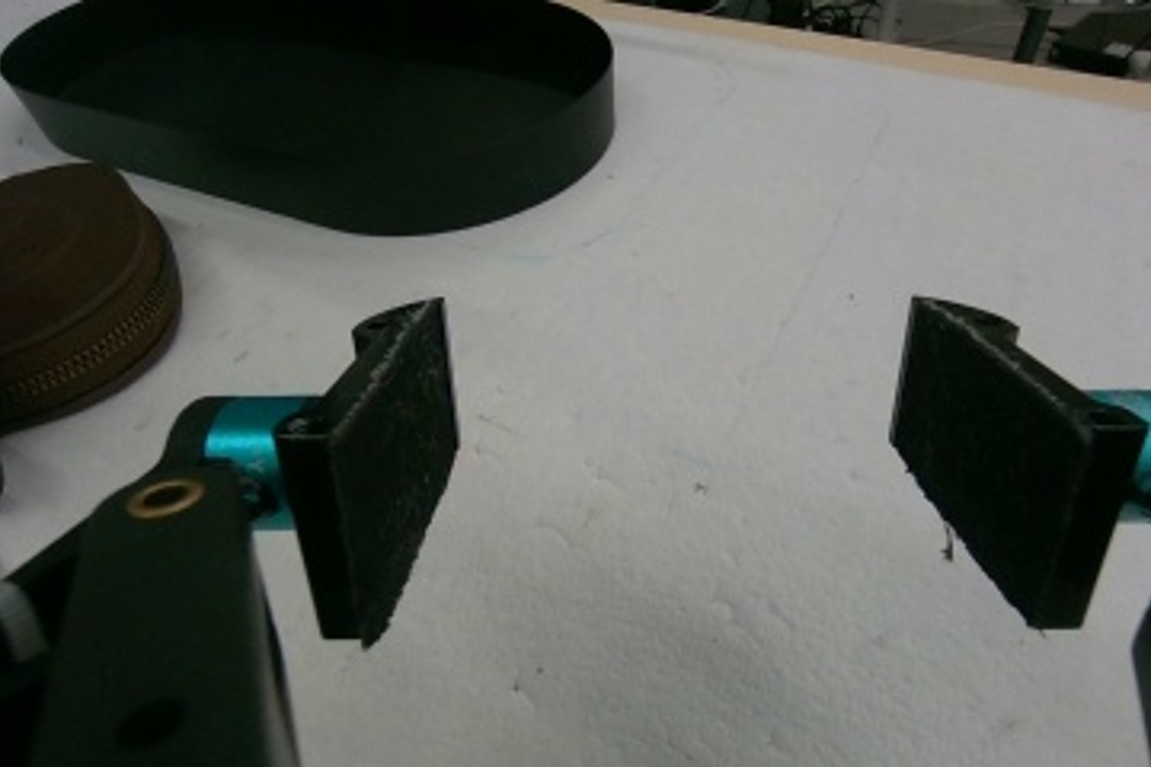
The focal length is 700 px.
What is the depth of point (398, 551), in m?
0.088
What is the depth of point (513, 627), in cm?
15.2
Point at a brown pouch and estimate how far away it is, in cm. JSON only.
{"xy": [62, 292], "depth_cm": 19.8}
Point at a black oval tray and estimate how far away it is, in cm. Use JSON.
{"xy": [378, 119], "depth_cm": 31.6}
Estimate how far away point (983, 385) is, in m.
0.088
